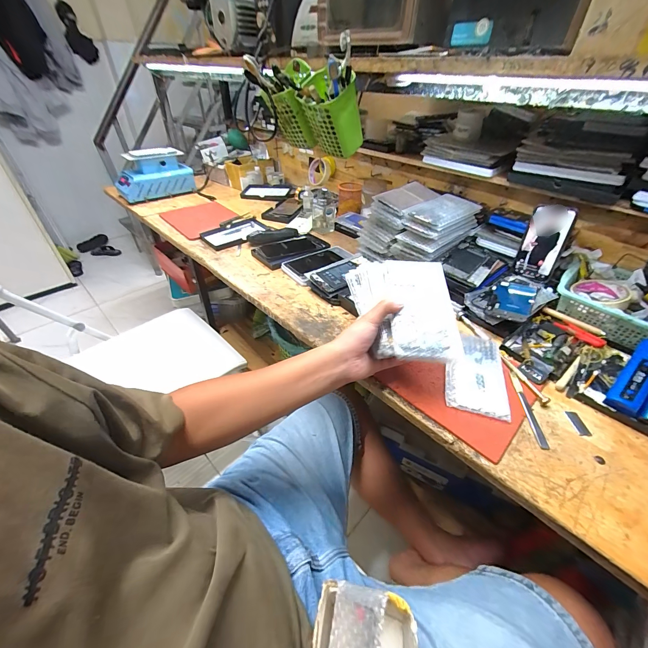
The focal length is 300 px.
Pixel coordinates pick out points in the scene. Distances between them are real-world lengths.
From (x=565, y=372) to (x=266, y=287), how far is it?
0.57 meters

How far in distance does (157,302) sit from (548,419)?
175.7 cm

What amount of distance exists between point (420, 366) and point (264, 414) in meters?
0.27

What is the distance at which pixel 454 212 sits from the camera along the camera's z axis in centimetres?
63.1

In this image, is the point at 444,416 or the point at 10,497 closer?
the point at 10,497

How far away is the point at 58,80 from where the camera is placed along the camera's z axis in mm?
1402

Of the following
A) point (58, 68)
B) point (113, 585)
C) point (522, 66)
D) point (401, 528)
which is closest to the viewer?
point (113, 585)

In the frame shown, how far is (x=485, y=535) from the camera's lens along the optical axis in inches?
29.99

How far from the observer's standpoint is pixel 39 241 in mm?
1450

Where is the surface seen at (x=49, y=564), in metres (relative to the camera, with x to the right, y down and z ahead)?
(-0.172, 0.151, 0.189)

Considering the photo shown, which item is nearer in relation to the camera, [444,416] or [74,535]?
[74,535]

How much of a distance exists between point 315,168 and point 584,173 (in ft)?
2.55

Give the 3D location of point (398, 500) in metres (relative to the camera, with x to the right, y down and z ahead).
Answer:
(0.183, 0.430, 0.734)

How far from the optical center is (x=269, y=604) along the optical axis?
1.000 ft

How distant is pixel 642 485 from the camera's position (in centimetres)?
36.2

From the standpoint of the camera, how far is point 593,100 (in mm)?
364

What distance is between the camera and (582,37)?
1.094 feet

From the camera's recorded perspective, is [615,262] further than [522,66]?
Yes

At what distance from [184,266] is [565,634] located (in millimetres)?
1363

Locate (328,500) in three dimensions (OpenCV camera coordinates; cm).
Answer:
(0.9, 30.8, 52.5)

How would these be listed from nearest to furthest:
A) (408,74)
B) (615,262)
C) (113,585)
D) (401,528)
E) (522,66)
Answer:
(113,585), (522,66), (408,74), (615,262), (401,528)

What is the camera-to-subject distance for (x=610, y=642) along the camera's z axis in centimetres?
36.1

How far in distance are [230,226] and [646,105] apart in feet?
2.79
